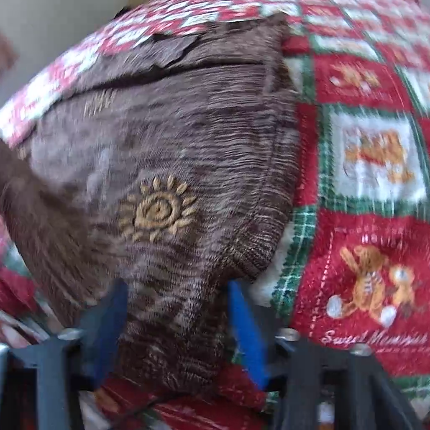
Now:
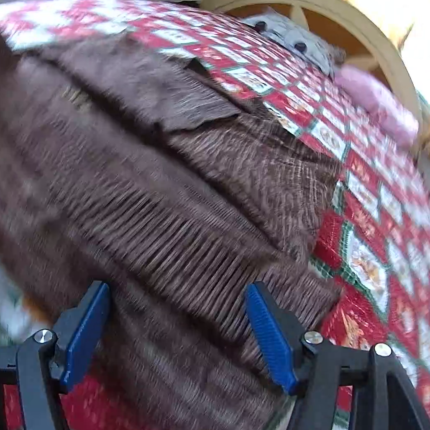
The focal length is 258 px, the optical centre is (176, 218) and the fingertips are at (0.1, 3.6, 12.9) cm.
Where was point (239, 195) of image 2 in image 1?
[219, 58]
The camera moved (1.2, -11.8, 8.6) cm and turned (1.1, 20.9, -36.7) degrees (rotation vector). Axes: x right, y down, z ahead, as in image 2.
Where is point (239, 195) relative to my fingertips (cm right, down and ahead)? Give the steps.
Match in image 1: (219, 58)
Lens distortion: too large to triangulate
Depth ≈ 18.1 cm
Right of the camera = (x - centre x) · depth / focal length = (239 - 176) · 18.1 / 258 = 4.4 cm
Down from the camera = (y - centre y) · depth / focal length = (195 - 218) · 18.1 / 258 = -1.6 cm
Offset = (right, down, depth) - fingertips = (4.4, -1.6, 18.1) - (0.1, 3.6, 12.9) = (4.3, -5.2, 5.2) cm
Would closing now pinch that exact spot? no
